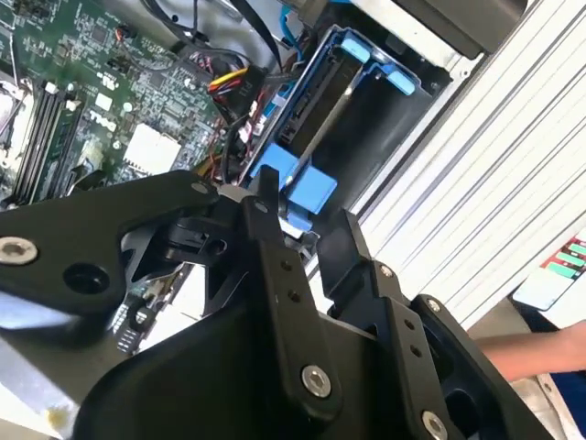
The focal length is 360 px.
Not the pixel distance, the real one: how far is point (450, 363) from point (442, 32)? No need to be exact.
Roughly 16 cm.
If I drew a straight line from point (109, 77) to point (57, 46), how long would it be? No need to be exact.
Roughly 5 cm.
If I drew a straight line from point (277, 236) to point (206, 61), how long would it be? No need to be exact.
Roughly 27 cm.
